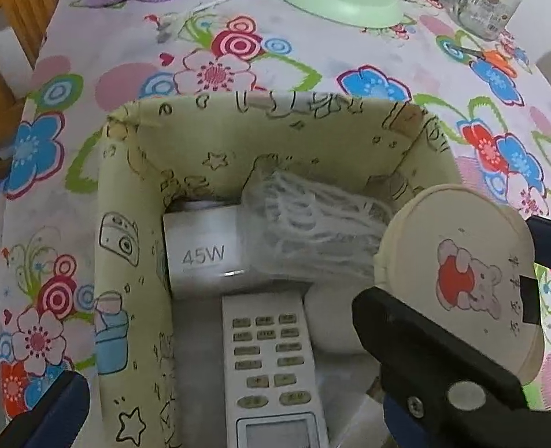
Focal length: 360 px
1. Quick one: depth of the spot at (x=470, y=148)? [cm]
30.5 cm
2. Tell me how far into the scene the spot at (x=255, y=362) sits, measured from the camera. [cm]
15.9 cm
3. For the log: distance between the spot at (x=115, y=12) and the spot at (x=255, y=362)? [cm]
39.2 cm
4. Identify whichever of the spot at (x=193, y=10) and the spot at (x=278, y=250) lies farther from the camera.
The spot at (x=193, y=10)
